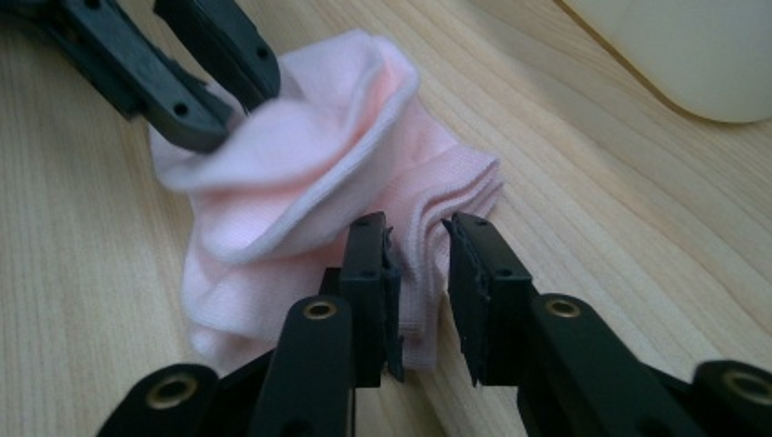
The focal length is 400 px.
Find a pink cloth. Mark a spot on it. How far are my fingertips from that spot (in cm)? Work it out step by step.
Where the fingertips would meet: at (416, 241), depth ≈ 11.2 cm
Pink cloth: at (339, 153), depth ≈ 8.8 cm
Forward = object depth - fingertip depth = 8.8 - 11.2 = -2.4 cm
Right of the fingertips ≈ -1.9 cm
Down from the fingertips ≈ -2.1 cm
Distance = sqrt(forward^2 + right^2 + down^2) = sqrt((-2.4)^2 + (-1.9)^2 + (-2.1)^2) = 3.7 cm
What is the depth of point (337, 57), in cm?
10.4
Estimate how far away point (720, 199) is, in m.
0.13
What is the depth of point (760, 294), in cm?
11.5
